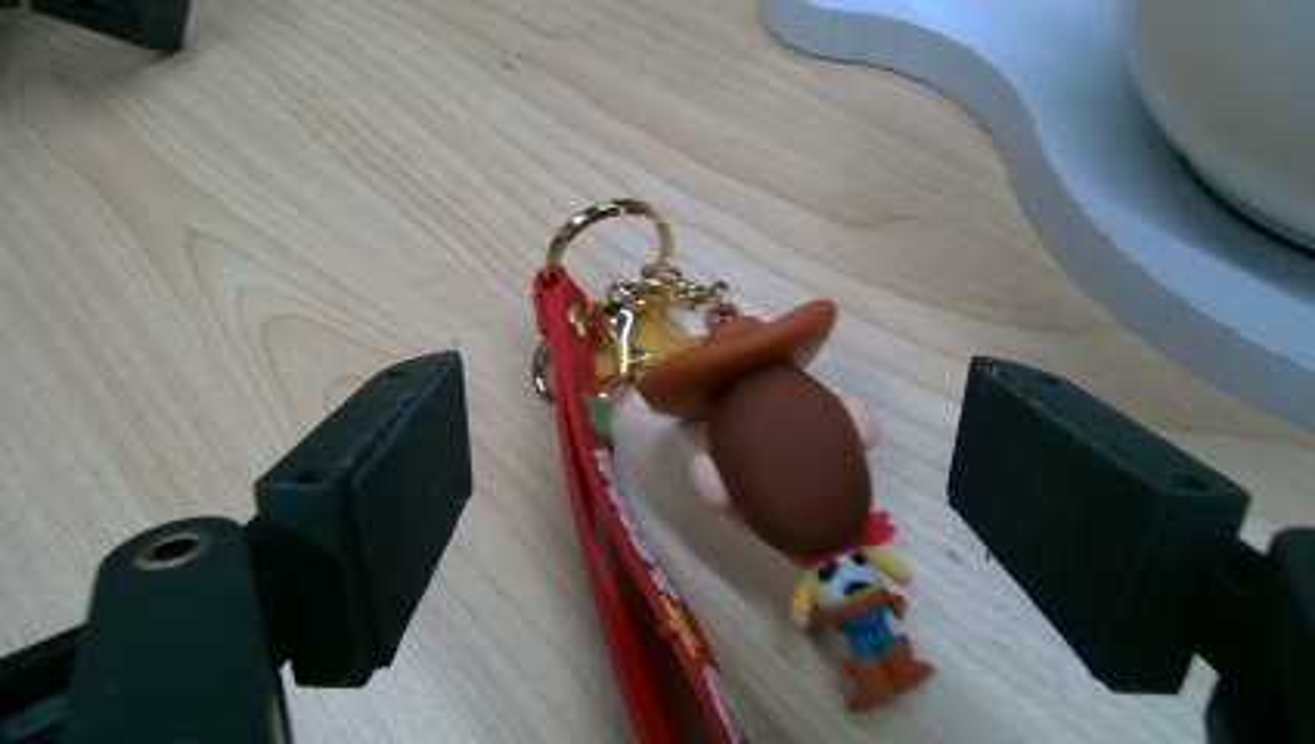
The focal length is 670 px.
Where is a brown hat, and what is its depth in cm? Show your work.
Location: (745, 345)
Edge pixels: (650, 404), (833, 305)
Size in the image = sqrt((833 - 650)**2 + (404 - 305)**2) = 208 px
Physical size ~ 3.5 cm
Distance from the camera = focal length * physical size / size in the image = 670 * 3.5 / 208 = 11.3 cm
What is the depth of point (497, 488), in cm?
14.1
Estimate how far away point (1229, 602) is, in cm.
6.1
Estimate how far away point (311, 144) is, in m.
0.205
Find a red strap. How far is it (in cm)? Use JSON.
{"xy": [665, 664], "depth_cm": 11.9}
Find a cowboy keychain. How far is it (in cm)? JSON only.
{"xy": [780, 472], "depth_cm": 11.4}
